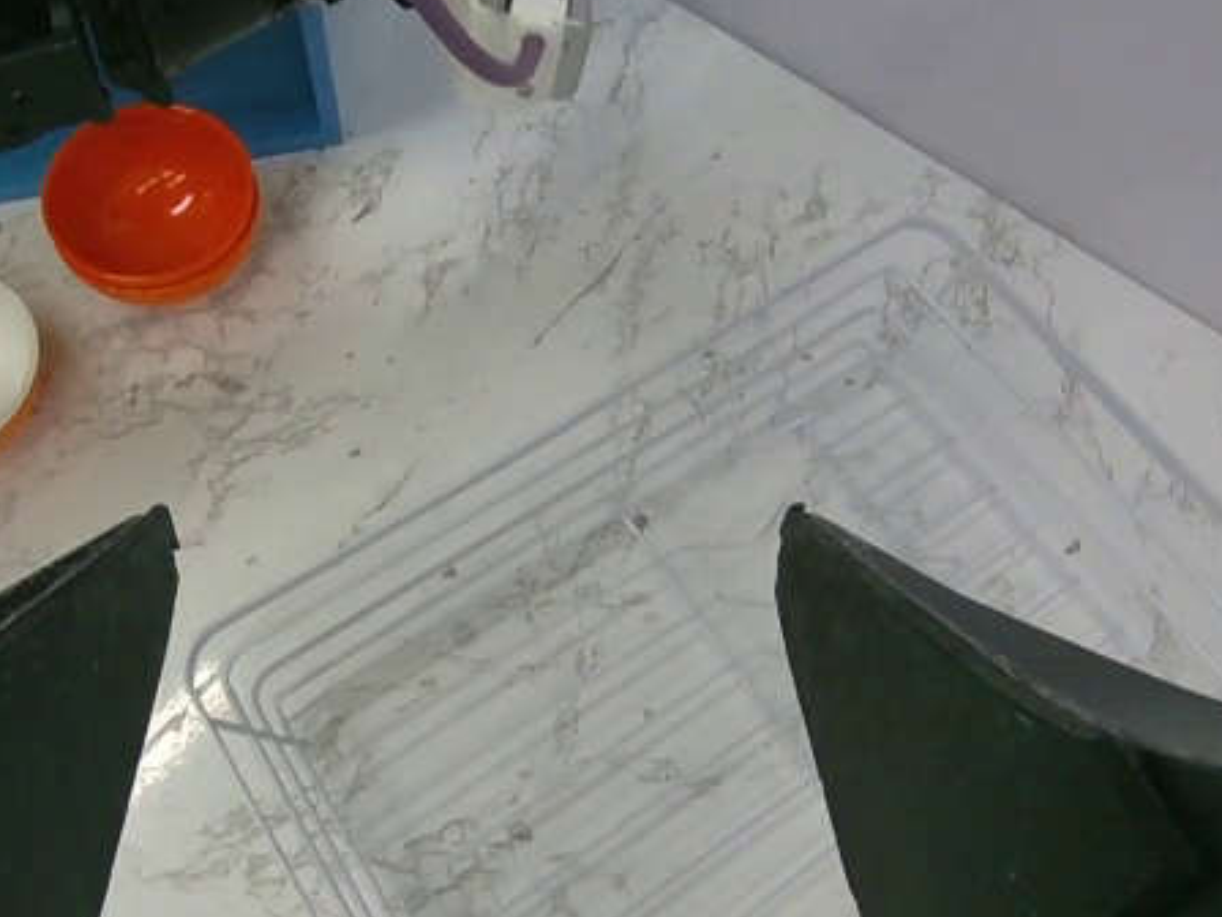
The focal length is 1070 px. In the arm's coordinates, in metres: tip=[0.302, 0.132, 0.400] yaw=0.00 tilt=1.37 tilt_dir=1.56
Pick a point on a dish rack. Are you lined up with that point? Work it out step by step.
Dish rack: pixel (511, 735)
Where the gripper would land, going straight down: (460, 847)
Offset right in the picture: about 0.024 m
Offset up in the picture: about 0.049 m
Picture right, in the arm's axes = (cos(yaw), sin(yaw)) = (cos(0.00), sin(0.00)) = (1.000, 0.000)
Picture up, in the arm's axes = (-sin(yaw), cos(yaw)) = (0.000, 1.000)
Move = offset right * picture right + offset up * picture up = 0.024 * (1.000, 0.000) + 0.049 * (0.000, 1.000) = (0.024, 0.049) m
Goal = tip + move = (0.302, 0.132) + (0.024, 0.049) = (0.326, 0.181) m
Length of the move = sqrt(0.024^2 + 0.049^2) = 0.055 m
Lined up (within 0.02 m)? 0.055 >= 0.02, so no
